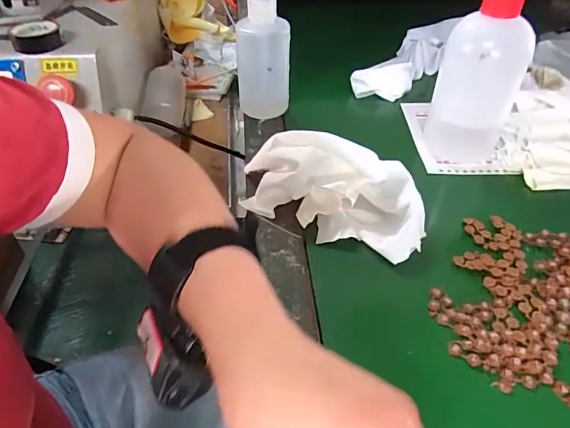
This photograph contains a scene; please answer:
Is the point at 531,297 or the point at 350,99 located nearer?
the point at 531,297

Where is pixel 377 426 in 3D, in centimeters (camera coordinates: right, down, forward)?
(3.3, 7.7, 15.6)

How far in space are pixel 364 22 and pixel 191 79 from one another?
0.409 m

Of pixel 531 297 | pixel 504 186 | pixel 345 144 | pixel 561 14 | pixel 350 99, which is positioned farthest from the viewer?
pixel 561 14

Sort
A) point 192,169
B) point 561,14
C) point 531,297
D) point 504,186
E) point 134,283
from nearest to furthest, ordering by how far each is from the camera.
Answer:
point 192,169
point 531,297
point 504,186
point 561,14
point 134,283

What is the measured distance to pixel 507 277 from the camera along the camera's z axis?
0.352m

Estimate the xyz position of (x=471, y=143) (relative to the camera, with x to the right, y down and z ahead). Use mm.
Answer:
(215, -81, 499)

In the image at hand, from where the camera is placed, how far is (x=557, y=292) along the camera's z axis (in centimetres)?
34.0

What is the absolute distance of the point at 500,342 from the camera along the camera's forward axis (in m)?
0.308

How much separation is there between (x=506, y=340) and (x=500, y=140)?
26.3 cm

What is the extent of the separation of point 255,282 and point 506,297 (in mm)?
227

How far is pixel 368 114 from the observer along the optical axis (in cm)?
60.9

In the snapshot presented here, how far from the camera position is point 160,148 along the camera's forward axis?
311mm

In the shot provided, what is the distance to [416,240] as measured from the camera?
372 mm

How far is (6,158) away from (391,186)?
328 mm

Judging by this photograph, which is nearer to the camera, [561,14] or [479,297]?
[479,297]

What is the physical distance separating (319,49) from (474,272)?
780 mm

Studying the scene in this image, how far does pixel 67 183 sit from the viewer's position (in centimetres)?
26.2

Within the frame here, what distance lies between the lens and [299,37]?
3.262ft

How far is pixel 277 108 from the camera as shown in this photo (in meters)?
0.521

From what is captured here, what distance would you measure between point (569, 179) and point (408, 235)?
0.674ft

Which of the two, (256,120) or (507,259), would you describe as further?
(256,120)

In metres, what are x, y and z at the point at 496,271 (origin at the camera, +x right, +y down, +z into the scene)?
(0.173, 0.047, 0.355)
